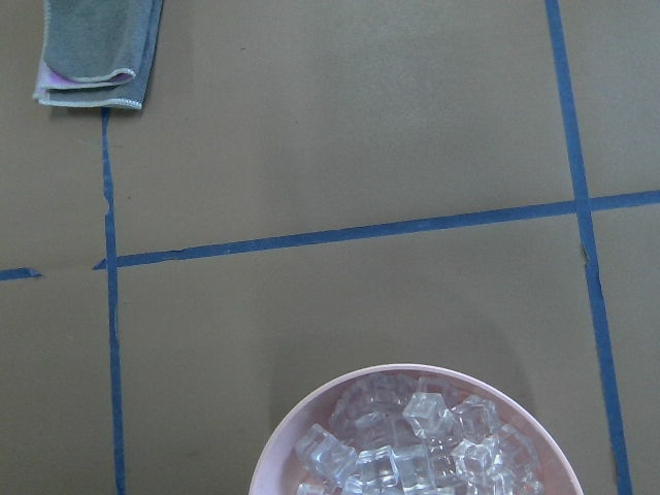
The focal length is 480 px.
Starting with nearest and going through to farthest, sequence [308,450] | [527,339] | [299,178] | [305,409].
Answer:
1. [305,409]
2. [308,450]
3. [527,339]
4. [299,178]

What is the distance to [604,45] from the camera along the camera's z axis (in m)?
0.375

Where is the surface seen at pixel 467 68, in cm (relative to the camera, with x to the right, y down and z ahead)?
(11.3, -14.6, 39.4)

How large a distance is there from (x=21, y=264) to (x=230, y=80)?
26.7cm

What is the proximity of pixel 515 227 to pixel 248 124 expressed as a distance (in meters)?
0.244

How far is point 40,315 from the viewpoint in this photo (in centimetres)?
44.8

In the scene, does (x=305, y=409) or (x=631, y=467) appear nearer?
(x=305, y=409)

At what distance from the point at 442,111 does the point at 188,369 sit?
1.013 ft

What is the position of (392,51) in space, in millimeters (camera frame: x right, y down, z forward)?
(52, -166, 407)

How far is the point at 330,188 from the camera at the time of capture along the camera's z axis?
0.406 meters

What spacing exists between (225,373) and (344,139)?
0.739ft

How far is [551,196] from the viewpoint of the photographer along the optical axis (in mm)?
373

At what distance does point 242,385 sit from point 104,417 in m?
0.134

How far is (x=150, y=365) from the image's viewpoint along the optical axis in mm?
422

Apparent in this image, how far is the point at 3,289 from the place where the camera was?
0.458m

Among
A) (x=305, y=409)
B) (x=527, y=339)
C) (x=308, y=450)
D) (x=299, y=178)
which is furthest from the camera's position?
(x=299, y=178)

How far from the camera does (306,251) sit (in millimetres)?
405

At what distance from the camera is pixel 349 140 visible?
407mm

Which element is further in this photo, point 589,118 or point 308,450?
point 589,118

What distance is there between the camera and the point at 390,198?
0.396 metres

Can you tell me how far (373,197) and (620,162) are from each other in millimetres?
191

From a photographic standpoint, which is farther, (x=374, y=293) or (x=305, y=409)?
(x=374, y=293)

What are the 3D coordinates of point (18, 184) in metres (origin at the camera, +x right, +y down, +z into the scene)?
(-0.307, -0.061, 0.466)
